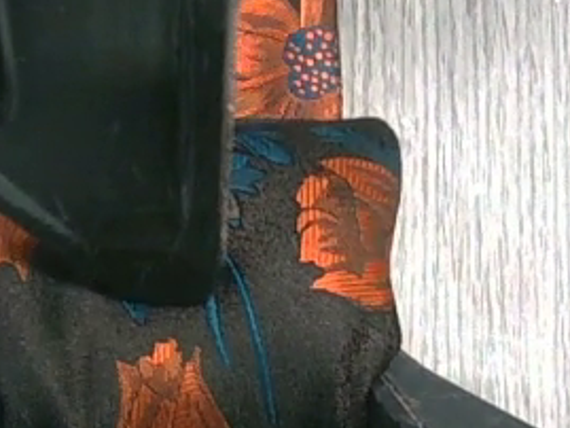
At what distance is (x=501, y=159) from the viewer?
16.5 cm

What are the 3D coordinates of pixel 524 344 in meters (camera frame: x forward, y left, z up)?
(0.160, -0.044, -0.024)

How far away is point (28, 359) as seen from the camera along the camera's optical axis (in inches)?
4.24

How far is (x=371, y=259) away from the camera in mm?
120

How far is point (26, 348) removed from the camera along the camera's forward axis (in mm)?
108

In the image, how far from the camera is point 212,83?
7.8cm

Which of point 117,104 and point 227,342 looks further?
point 227,342

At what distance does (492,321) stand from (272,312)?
0.063m

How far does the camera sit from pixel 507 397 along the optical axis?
0.522 ft

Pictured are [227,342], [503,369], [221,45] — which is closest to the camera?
[221,45]

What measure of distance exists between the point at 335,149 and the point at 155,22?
2.11 inches

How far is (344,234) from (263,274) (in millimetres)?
13

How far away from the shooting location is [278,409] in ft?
0.363

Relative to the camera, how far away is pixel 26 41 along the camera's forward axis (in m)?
0.076

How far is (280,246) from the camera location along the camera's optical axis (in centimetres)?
11.7

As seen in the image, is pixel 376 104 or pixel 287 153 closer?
pixel 287 153

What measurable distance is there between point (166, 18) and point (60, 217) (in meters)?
0.033

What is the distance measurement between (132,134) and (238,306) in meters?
0.036

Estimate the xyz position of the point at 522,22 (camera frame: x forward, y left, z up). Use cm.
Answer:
(16.9, -4.6, 3.8)

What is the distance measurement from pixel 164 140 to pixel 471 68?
3.79 inches

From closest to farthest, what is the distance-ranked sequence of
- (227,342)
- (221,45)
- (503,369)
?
(221,45)
(227,342)
(503,369)

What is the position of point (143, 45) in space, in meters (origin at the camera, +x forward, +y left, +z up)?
(0.075, 0.013, 0.015)
